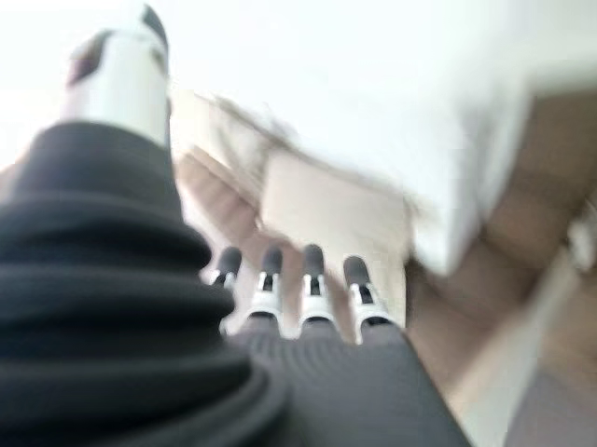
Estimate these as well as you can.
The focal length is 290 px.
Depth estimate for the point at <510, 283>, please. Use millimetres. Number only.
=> 755
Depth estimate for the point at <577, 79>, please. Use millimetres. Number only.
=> 472
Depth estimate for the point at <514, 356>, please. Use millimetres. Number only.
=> 733
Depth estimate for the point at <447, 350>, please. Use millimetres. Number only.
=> 760
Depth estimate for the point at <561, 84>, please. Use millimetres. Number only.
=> 490
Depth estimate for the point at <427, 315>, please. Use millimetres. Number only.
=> 817
